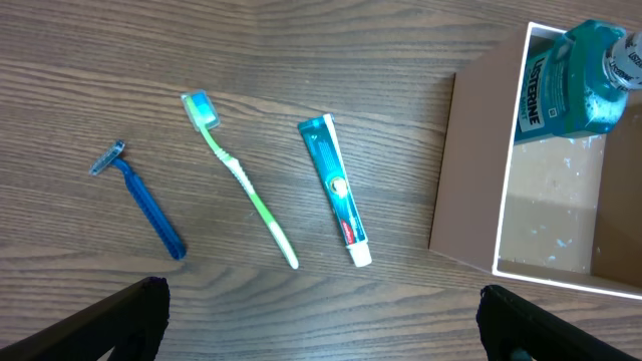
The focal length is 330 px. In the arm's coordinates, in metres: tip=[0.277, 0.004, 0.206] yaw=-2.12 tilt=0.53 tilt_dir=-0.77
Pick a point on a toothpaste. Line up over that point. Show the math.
Toothpaste: at (317, 128)
Where the gripper would land: (291, 230)
Gap right in the image ≈ 0.023 m
Gap up in the image ≈ 0.096 m
Image right, in the arm's axes = (cos(yaw), sin(yaw)) = (cos(-2.12), sin(-2.12)) = (-0.522, -0.853)
Image up, in the arm's axes = (-sin(yaw), cos(yaw)) = (0.853, -0.522)
Move = gap right × image right + gap up × image up = 0.023 × (-0.522, -0.853) + 0.096 × (0.853, -0.522) = (0.070, -0.070) m
New position = tip + move = (0.277, 0.004) + (0.070, -0.070) = (0.347, -0.066) m
Length of the move = √(0.070² + (-0.070)²) = 0.099 m
Lined up already (within 0.02 m)? 0.099 ≥ 0.02, so no
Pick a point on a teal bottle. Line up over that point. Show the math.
Teal bottle: at (583, 75)
Where the gripper would land: (291, 230)
Gap right in the image ≈ 0.177 m
Gap up in the image ≈ 0.109 m
Image right, in the arm's axes = (cos(yaw), sin(yaw)) = (cos(-2.12), sin(-2.12)) = (-0.522, -0.853)
Image up, in the arm's axes = (-sin(yaw), cos(yaw)) = (0.853, -0.522)
Move = gap right × image right + gap up × image up = 0.177 × (-0.522, -0.853) + 0.109 × (0.853, -0.522) = (0.001, -0.208) m
New position = tip + move = (0.277, 0.004) + (0.001, -0.208) = (0.278, -0.204) m
Length of the move = √(0.001² + (-0.208)²) = 0.208 m
Lined up already (within 0.02 m)? 0.208 ≥ 0.02, so no
